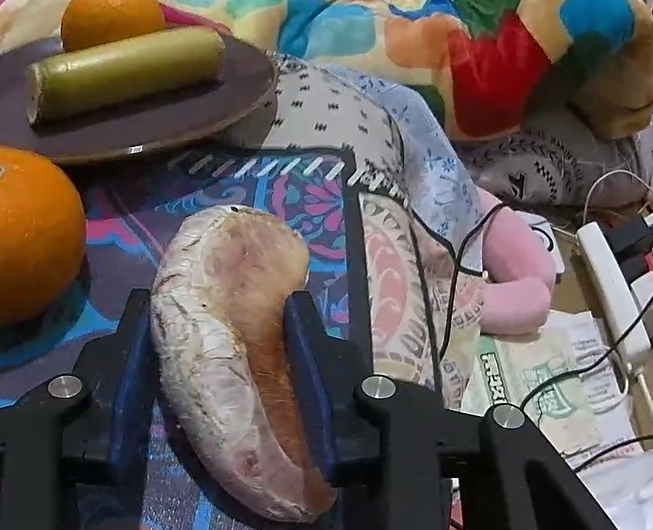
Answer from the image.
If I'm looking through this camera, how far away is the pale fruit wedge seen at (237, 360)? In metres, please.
0.096 m
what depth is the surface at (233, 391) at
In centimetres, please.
9.2 cm
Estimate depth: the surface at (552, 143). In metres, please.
0.509 m
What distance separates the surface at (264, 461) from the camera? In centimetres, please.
8.8 cm
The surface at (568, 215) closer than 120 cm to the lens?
yes
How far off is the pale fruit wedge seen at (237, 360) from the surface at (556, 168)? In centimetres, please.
54.8 cm
